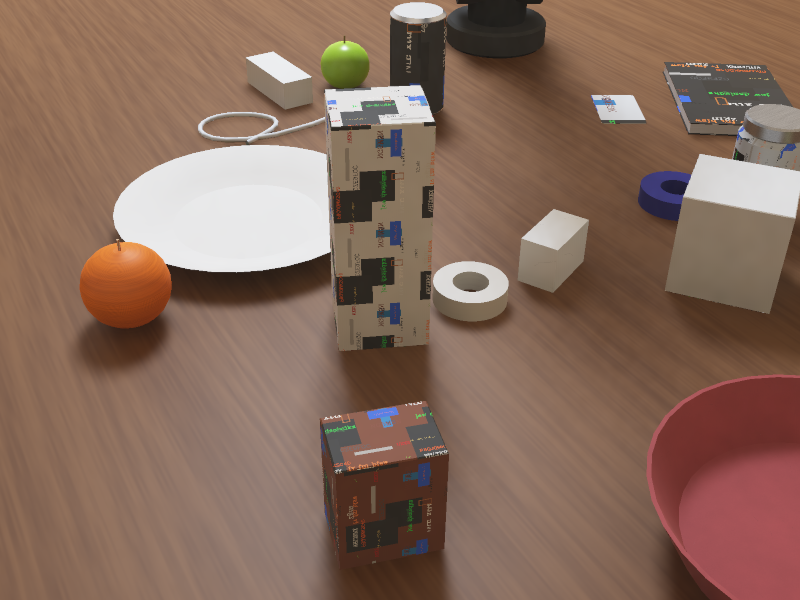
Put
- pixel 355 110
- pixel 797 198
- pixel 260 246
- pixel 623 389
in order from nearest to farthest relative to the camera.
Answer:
pixel 355 110
pixel 623 389
pixel 797 198
pixel 260 246

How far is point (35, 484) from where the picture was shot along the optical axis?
66.3 centimetres

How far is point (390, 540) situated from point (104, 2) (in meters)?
1.201

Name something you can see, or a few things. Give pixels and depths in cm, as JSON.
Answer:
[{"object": "box", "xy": [733, 232], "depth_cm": 80.8}]

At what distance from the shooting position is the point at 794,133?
89.7 cm

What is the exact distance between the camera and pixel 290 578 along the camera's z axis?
599 millimetres

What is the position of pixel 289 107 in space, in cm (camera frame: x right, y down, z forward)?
(-13.6, -23.7, 118.8)

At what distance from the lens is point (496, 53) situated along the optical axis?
1.326 m

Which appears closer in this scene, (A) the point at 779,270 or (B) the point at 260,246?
(A) the point at 779,270

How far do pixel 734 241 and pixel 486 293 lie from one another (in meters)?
0.212

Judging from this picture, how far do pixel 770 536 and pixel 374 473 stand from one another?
0.266 metres

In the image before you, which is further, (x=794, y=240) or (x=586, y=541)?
(x=794, y=240)

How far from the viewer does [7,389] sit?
2.446ft

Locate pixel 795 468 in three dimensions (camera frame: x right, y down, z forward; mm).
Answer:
(276, 118, 675)

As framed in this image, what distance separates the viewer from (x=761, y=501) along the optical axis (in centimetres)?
64.9

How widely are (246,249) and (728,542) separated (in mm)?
501

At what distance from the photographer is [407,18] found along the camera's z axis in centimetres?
110.0

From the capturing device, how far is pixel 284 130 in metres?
1.123
